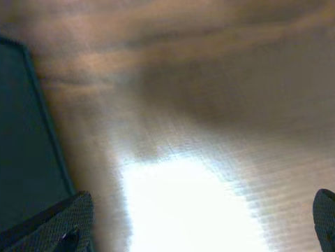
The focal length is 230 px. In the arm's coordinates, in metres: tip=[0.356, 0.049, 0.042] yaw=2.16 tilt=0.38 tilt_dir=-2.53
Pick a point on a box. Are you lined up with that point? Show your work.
Box: pixel (10, 133)
Going straight down, the gripper lands at: (200, 173)
Error right in the picture: about -0.100 m
Error up in the picture: about 0.029 m
Picture right, in the arm's axes = (cos(yaw), sin(yaw)) = (cos(2.16), sin(2.16)) = (-0.556, 0.831)
Picture up, in the arm's axes = (-sin(yaw), cos(yaw)) = (-0.831, -0.556)
Move = error right * picture right + error up * picture up = -0.100 * (-0.556, 0.831) + 0.029 * (-0.831, -0.556) = (0.032, -0.099) m
New position = tip + move = (0.356, 0.049) + (0.032, -0.099) = (0.388, -0.050) m
Length of the move = sqrt(0.032^2 + (-0.099)^2) = 0.104 m
Lined up (within 0.02 m)? 0.104 >= 0.02, so no
